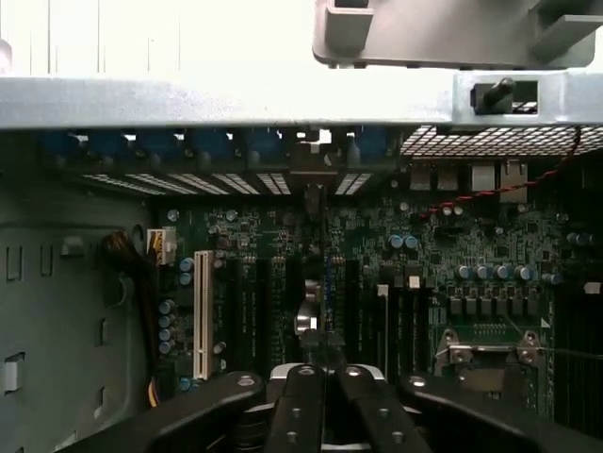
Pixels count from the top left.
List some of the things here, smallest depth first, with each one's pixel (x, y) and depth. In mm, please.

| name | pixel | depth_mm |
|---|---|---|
| gray plastic part | [81, 372] | 187 |
| green motherboard | [410, 281] | 238 |
| gray plastic part | [348, 29] | 258 |
| gray plastic part | [558, 39] | 258 |
| gray plastic part | [485, 34] | 273 |

